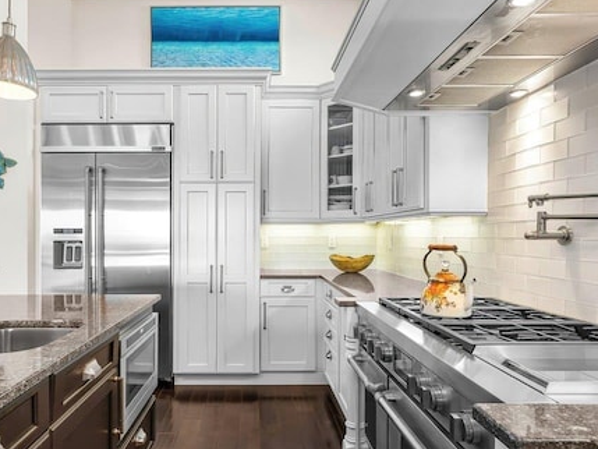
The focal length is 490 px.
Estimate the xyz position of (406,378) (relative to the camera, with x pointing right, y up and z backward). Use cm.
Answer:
(34, -49, -158)

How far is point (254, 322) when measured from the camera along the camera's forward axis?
12.8 ft

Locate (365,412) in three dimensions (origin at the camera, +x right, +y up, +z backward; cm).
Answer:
(29, -83, -218)

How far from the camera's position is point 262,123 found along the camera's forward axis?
420cm

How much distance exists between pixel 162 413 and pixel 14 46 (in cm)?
243

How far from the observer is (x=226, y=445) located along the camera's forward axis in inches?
111

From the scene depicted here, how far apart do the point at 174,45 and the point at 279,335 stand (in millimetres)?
2807

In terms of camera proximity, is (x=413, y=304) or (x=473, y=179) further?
(x=473, y=179)

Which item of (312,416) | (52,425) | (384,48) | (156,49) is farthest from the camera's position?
(156,49)

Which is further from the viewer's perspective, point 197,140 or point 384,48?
point 197,140

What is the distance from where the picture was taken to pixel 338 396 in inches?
119

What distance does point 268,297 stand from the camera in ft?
12.9

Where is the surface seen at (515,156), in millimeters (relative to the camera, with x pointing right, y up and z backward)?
(973, 304, -2312)

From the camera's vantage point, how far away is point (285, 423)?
10.5ft

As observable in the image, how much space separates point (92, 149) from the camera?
3.75 metres

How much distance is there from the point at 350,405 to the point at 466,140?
1441mm

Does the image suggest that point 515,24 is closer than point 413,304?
Yes

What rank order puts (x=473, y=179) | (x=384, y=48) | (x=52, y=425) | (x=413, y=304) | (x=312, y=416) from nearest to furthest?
(x=52, y=425), (x=384, y=48), (x=413, y=304), (x=473, y=179), (x=312, y=416)

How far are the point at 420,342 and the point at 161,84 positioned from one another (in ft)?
10.3

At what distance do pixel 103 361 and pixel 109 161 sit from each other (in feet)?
7.78

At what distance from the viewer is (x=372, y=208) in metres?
3.69

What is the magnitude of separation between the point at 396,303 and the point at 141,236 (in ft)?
7.57

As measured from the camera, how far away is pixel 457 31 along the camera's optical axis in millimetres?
1450
